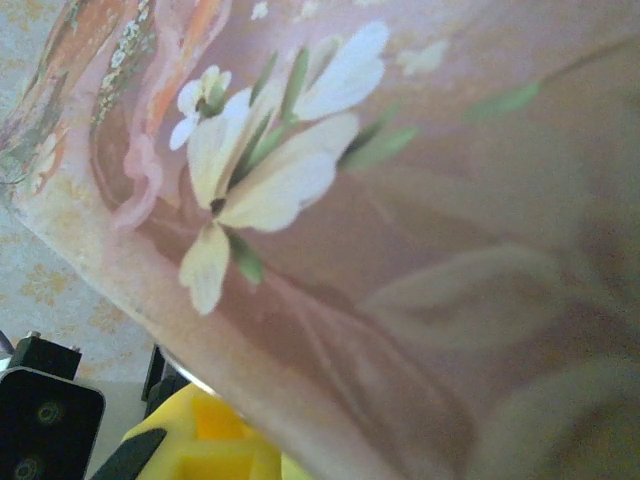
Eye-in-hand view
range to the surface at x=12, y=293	508 millimeters
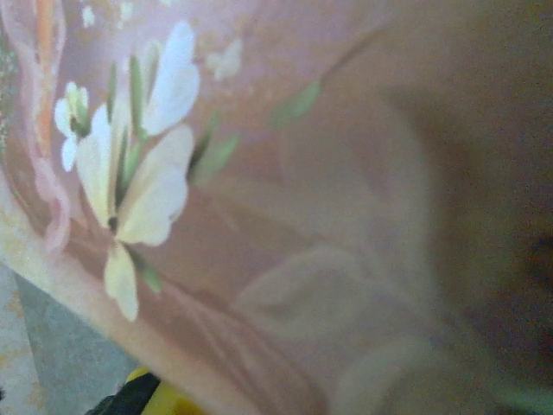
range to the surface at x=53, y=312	367 millimeters
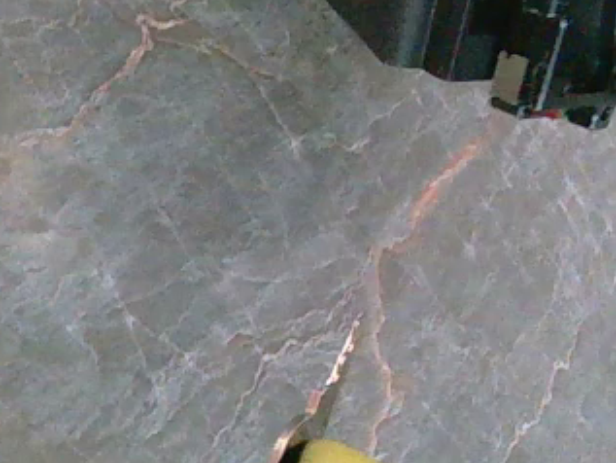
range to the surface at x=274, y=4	226 millimeters
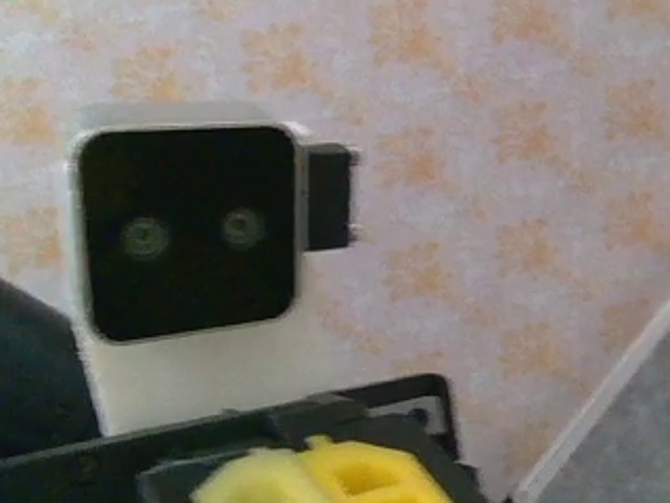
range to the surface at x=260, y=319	173 millimeters
